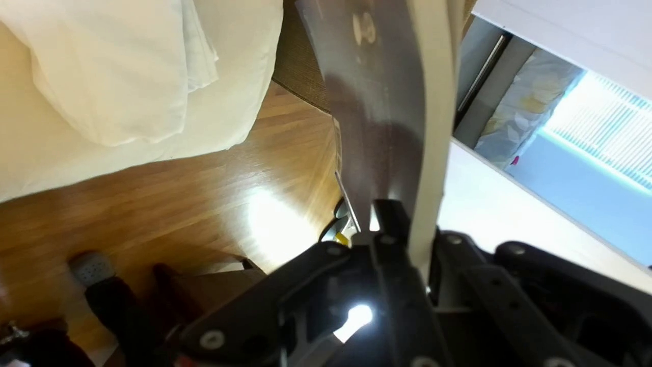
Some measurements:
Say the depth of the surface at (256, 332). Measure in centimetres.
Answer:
9 centimetres.
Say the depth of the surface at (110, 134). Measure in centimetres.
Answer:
39 centimetres.
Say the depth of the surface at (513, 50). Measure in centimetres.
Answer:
175 centimetres.
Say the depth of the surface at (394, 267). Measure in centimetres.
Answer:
10 centimetres.
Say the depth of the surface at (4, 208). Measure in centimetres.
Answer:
117 centimetres.
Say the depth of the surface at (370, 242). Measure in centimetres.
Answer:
13 centimetres.
